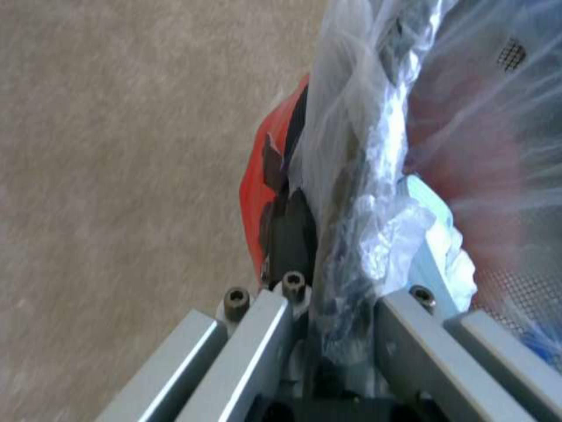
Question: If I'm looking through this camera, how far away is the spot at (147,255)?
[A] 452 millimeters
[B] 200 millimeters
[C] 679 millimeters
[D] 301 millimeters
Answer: A

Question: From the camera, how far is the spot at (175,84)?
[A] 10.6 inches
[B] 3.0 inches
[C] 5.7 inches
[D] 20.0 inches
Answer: D

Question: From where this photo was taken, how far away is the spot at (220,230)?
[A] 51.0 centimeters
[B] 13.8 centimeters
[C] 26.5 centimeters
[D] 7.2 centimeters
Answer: A

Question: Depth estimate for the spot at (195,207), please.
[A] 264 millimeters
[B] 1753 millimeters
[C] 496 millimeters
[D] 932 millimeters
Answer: C

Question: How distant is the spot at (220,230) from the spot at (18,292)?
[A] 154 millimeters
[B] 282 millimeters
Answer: B

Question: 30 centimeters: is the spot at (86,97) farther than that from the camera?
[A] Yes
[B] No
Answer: A

